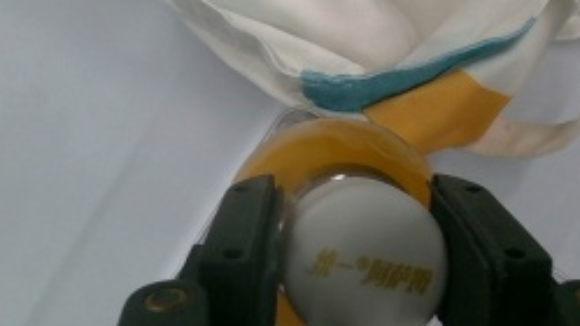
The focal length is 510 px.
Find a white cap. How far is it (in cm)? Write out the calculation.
Location: (364, 271)
Edge pixels: (287, 253), (446, 276)
Size in the image = sqrt((446 - 287)**2 + (276 - 253)**2) = 161 px
Actual size ~ 2.9 cm
Depth = focal length * actual size / size in the image = 510 * 2.9 / 161 = 9.2 cm
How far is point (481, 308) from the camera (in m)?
0.078
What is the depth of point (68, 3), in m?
0.261
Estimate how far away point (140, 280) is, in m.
0.275
